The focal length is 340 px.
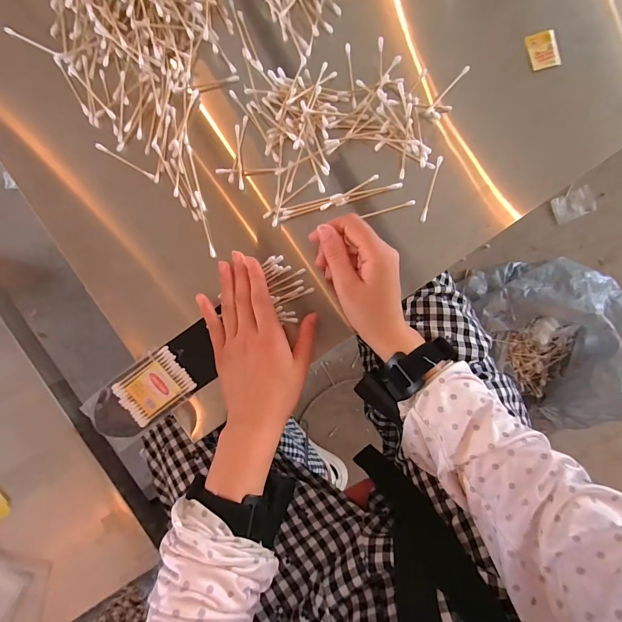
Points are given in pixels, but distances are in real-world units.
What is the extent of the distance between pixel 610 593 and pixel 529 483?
65 mm

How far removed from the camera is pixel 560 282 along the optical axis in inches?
27.87

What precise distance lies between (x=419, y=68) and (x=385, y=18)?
0.223ft

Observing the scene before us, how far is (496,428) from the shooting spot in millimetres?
267

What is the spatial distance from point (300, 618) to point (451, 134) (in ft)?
1.587

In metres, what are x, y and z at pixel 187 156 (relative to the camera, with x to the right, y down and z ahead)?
(-0.132, -0.166, 0.362)

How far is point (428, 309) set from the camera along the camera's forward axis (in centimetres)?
37.3

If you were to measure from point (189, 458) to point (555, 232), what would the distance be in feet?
3.108

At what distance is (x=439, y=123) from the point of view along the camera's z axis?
352 millimetres

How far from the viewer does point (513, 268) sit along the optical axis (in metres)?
0.833

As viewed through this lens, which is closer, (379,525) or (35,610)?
(379,525)

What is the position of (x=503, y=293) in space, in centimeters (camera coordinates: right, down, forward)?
(40.9, -3.7, 71.6)

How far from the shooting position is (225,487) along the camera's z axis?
0.891 ft

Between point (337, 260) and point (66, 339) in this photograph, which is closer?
point (337, 260)

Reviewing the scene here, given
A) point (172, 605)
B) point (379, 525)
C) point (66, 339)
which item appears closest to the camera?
point (172, 605)

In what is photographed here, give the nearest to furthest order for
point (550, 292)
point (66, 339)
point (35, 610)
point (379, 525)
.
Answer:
1. point (379, 525)
2. point (35, 610)
3. point (550, 292)
4. point (66, 339)

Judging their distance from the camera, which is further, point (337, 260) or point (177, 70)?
point (177, 70)

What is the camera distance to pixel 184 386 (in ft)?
1.163

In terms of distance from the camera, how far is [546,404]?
0.791 m

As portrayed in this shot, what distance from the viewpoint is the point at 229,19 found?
359mm

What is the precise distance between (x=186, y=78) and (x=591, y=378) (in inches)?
33.89

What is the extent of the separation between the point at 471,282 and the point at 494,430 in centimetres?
59.2

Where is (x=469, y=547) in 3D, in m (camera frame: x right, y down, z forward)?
(0.138, 0.206, 0.294)
